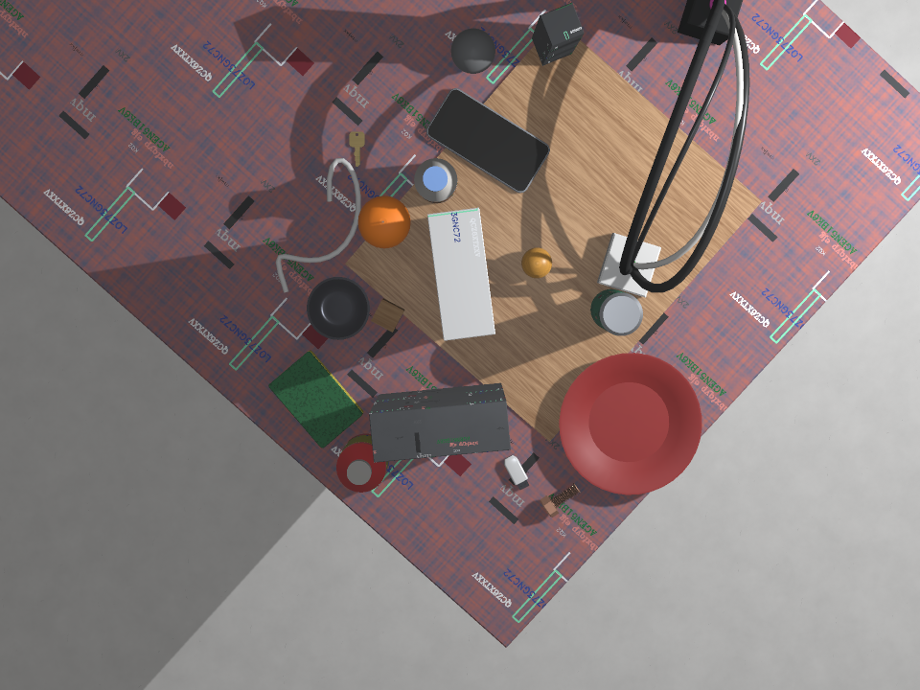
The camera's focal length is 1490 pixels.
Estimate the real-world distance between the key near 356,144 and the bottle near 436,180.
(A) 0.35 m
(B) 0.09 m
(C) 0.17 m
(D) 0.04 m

C

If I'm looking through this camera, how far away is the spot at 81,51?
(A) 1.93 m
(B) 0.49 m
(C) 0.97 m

A

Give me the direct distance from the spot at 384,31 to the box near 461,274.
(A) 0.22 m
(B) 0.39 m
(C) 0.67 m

B

